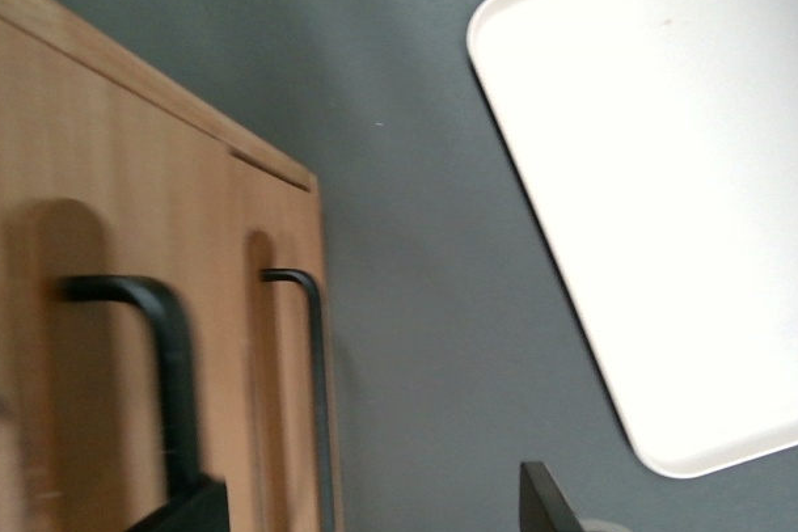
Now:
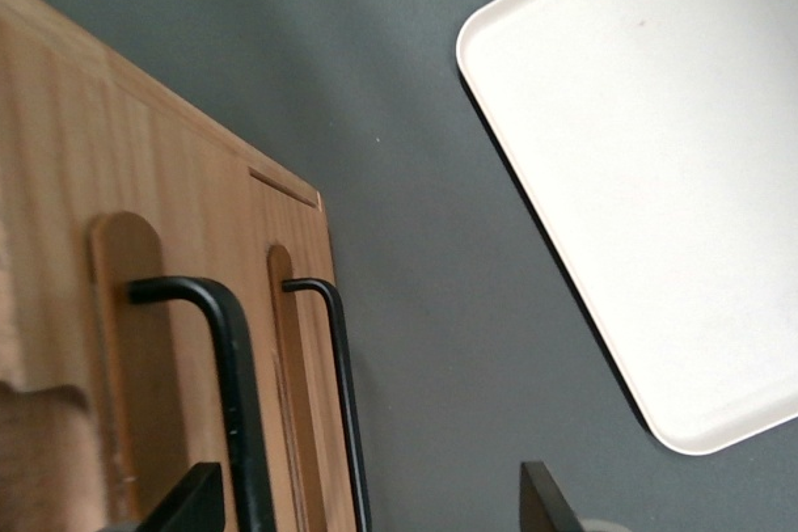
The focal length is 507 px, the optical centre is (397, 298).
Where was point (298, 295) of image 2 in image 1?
[277, 285]
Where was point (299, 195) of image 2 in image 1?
[290, 178]
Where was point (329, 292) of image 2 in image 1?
[310, 285]
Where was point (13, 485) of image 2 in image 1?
out of view
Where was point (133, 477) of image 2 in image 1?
[57, 492]
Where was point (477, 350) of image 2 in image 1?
[464, 351]
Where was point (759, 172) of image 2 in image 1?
[774, 191]
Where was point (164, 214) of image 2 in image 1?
[120, 200]
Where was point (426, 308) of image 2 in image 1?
[415, 304]
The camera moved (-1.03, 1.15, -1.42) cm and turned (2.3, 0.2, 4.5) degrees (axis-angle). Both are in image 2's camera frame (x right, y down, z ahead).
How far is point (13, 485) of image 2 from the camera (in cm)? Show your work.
Match in image 1: out of view, so can't triangulate
Estimated depth: about 11.3 cm
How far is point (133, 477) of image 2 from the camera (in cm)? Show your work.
Match in image 1: (57, 492)
Lens distortion: small
Without the rotation = (57, 492) rotated by (-2.3, -0.2, -4.5) degrees = (66, 543)
Parallax in x = 66 - 133 = -67 px
Pixels from centre = 66 - 397 = -331 px
Depth = (focal length * move right - pixels from centre * move ahead) / parallax = (507 * (-1.03) - (-331) * (-1.42)) / (-67) = (-522.21 - 470.02) / (-67) = -992.23 / (-67) = 14.8 cm
